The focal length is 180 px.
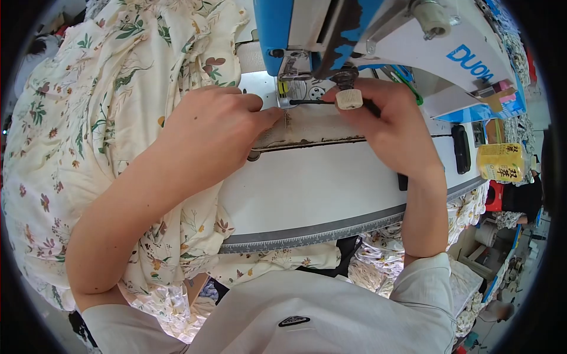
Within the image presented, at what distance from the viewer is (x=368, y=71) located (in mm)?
239

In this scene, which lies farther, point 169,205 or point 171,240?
point 171,240

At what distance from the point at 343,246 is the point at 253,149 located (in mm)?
339

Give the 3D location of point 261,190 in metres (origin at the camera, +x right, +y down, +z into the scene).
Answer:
(-0.022, 0.026, 0.243)

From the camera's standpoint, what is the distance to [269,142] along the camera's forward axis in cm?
24.1

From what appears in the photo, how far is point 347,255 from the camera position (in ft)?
1.398

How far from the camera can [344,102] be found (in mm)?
117

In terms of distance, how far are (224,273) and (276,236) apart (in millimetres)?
216

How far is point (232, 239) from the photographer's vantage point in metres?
0.244

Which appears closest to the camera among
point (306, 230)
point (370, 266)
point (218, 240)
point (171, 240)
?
point (171, 240)

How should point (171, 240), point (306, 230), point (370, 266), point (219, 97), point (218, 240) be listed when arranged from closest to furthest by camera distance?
point (219, 97) < point (171, 240) < point (218, 240) < point (306, 230) < point (370, 266)

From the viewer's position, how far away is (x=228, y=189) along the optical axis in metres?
0.240

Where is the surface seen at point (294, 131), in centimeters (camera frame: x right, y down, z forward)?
(2.3, -5.3, 24.0)

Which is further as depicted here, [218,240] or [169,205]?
[218,240]

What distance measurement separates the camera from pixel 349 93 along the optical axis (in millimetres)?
113

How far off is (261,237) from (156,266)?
0.159m

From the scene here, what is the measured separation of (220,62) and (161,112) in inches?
4.85

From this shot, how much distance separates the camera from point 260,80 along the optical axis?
0.235 meters

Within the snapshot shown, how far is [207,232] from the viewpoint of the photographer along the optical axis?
0.202 m

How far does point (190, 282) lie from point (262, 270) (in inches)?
19.95

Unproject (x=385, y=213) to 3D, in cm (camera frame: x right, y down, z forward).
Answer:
(17.2, 6.8, 24.8)

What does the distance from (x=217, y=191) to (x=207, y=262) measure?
0.391 ft

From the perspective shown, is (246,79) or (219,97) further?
(246,79)
